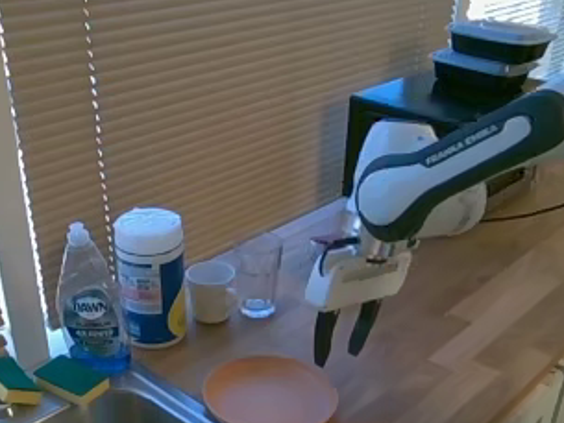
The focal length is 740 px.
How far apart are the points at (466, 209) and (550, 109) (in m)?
0.18
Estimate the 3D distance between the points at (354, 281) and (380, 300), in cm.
10.5
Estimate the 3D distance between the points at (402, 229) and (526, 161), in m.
0.15
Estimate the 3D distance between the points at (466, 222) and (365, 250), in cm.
13.7
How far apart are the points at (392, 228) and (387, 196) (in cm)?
3.7
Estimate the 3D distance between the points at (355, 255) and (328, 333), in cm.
11.7
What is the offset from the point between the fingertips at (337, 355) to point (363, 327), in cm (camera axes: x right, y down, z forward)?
4.0, -4.1, 0.8
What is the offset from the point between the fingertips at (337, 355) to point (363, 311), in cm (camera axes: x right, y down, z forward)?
3.9, -6.5, 0.4
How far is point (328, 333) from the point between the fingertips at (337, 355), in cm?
7.8
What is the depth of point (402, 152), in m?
0.94
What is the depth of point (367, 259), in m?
1.00
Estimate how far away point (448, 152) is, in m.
0.79
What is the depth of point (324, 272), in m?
0.97
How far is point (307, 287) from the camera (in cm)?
98.6
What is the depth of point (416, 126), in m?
0.93
